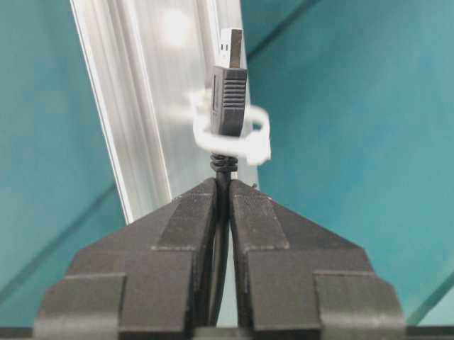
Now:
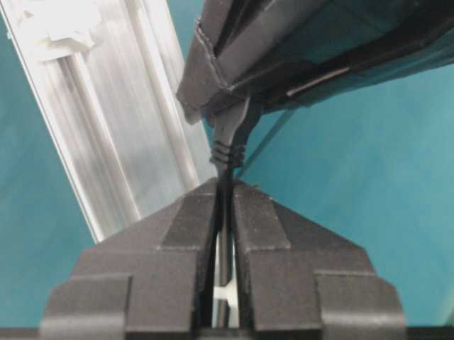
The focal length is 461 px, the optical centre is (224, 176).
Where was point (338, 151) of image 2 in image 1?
[381, 57]
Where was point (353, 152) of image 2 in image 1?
[397, 63]
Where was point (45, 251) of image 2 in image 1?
[35, 97]
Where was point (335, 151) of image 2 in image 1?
[377, 56]
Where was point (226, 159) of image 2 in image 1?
moved
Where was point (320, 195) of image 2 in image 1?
[351, 105]
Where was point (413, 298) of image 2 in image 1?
[427, 241]
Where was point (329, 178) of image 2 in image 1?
[364, 87]
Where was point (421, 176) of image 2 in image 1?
out of view
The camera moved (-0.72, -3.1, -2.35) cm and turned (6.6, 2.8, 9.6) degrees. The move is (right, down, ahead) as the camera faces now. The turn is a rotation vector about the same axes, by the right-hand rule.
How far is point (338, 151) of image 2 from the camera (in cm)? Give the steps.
Match in image 1: (381, 57)
Lens distortion: small
Without the rotation = (381, 57) rotated by (-6.6, -2.8, -9.6) degrees = (336, 92)
Disparity in y = 92 - 151 = -59 px
Pixels from centre = 92 - 176 = -84 px
Depth = (focal length * move down - pixels from centre * move ahead) / disparity = (461 * (-3.1) - (-84) * (-2.35)) / (-59) = (-1429.1 - 197.4) / (-59) = -1626.5 / (-59) = 27.6 cm
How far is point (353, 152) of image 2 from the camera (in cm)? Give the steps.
Match in image 1: (397, 63)
Lens distortion: small
Without the rotation = (397, 63) rotated by (-6.6, -2.8, -9.6) degrees = (352, 95)
Disparity in y = 95 - 152 = -57 px
Pixels from centre = 95 - 176 = -81 px
Depth = (focal length * move down - pixels from centre * move ahead) / disparity = (461 * (-3.1) - (-81) * (-2.35)) / (-57) = (-1429.1 - 190.35) / (-57) = -1619.45 / (-57) = 28.4 cm
